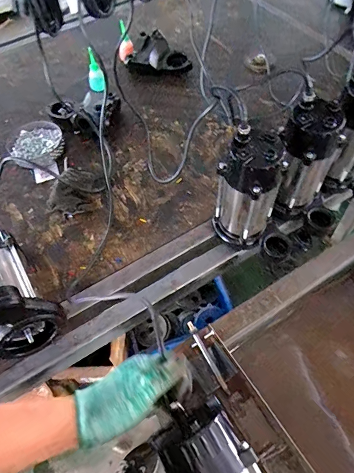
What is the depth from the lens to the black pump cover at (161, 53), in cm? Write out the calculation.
Edge pixels: (125, 63), (192, 63)
True size parallel to the image plane ~ 19.7 cm
Size in the image = 192 - 125 = 67 px
Focal length ~ 360 px
Distance = focal length * true size / size in the image = 360 * 19.7 / 67 = 105.9 cm
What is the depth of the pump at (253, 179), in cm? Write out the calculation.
Edge pixels: (264, 131), (229, 245)
True size parallel to the image plane ~ 21.7 cm
Size in the image = sqrt((264 - 229)**2 + (245 - 131)**2) = 119 px
Distance = focal length * true size / size in the image = 360 * 21.7 / 119 = 65.6 cm
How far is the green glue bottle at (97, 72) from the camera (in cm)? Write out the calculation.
Edge pixels: (90, 47), (97, 92)
True size parallel to the image plane ~ 13.1 cm
Size in the image = sqrt((97 - 90)**2 + (92 - 47)**2) = 46 px
Distance = focal length * true size / size in the image = 360 * 13.1 / 46 = 102.5 cm
